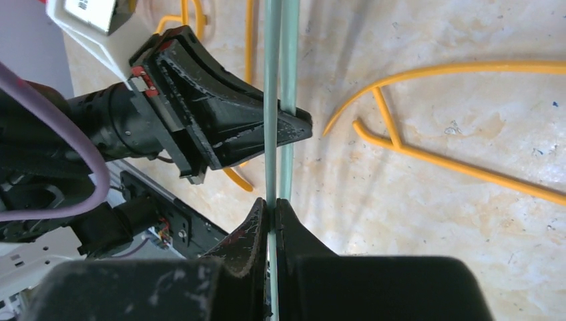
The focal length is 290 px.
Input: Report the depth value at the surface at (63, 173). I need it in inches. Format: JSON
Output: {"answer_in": 7.8}
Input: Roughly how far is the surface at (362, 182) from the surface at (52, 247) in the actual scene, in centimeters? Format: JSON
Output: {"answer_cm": 41.5}
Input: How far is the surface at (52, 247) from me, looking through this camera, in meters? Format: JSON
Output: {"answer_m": 0.386}
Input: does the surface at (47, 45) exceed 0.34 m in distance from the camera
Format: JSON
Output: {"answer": true}
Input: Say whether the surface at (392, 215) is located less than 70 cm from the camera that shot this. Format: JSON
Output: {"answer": true}
